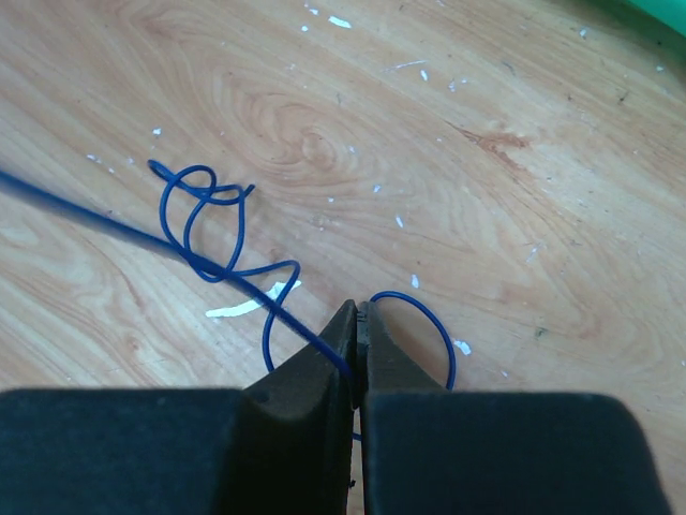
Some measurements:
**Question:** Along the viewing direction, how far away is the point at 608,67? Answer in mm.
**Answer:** 155 mm.

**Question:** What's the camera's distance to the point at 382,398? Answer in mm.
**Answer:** 34 mm.

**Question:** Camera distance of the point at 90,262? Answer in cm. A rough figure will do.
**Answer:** 17 cm.

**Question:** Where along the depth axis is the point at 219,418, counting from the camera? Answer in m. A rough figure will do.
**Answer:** 0.03 m.

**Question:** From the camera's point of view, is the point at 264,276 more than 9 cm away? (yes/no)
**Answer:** Yes.

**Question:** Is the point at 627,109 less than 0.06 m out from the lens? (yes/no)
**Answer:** No.

